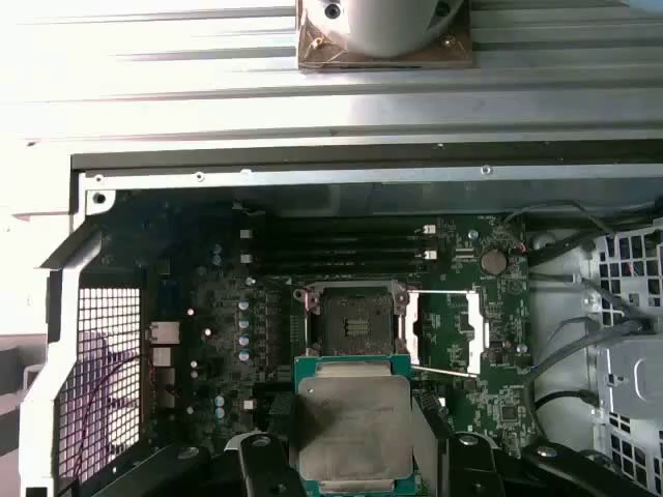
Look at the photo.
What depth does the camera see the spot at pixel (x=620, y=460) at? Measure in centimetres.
32.2 cm.
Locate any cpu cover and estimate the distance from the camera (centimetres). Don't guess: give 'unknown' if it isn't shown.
(x=448, y=331), 33.7 cm
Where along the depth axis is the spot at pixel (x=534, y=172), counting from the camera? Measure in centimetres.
19.5 cm.
